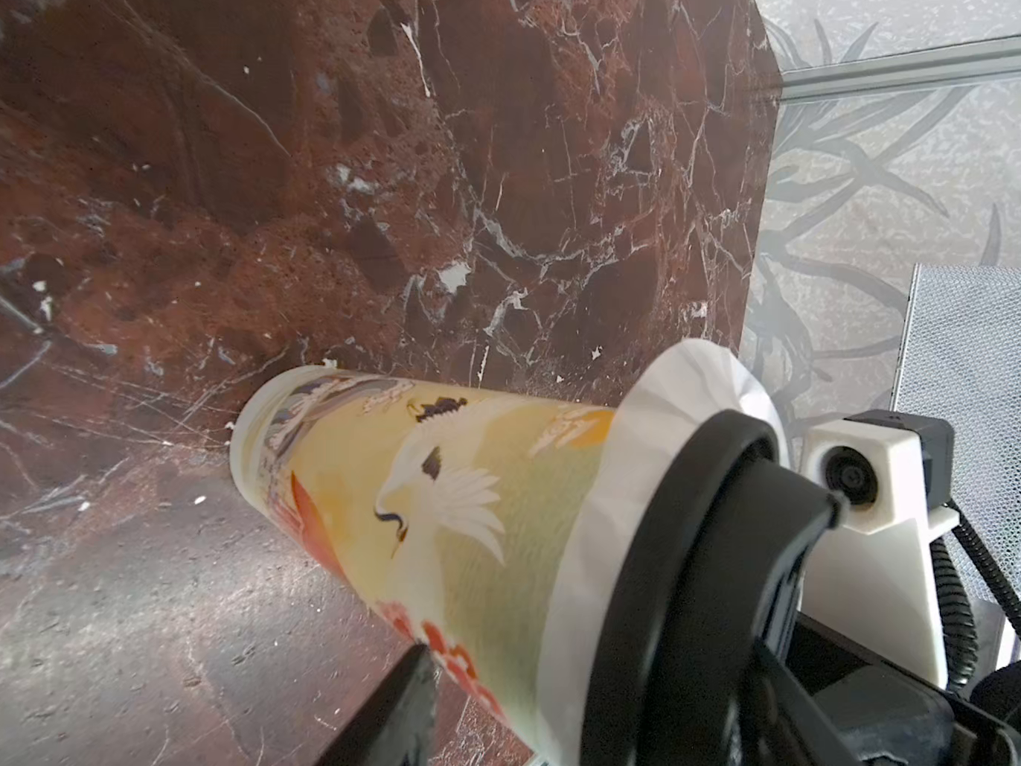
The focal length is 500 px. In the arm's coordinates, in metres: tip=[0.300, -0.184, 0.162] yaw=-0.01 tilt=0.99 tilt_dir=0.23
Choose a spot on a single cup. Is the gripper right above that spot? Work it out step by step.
Single cup: pixel (450, 511)
Where the gripper would land: (302, 515)
Gap right in the picture ≈ -0.004 m
Gap up in the picture ≈ 0.024 m
Picture right, in the arm's axes = (cos(yaw), sin(yaw)) = (cos(-0.01), sin(-0.01)) = (1.000, -0.010)
Picture up, in the arm's axes = (-sin(yaw), cos(yaw)) = (0.010, 1.000)
Move = gap right × picture right + gap up × picture up = -0.004 × (1.000, -0.010) + 0.024 × (0.010, 1.000) = (-0.004, 0.024) m
Target = tip + move = (0.300, -0.184) + (-0.004, 0.024) = (0.296, -0.160) m
Length of the move = √((-0.004)² + 0.024²) = 0.024 m
Lined up (within 0.02 m)? 0.024 ≥ 0.02, so no
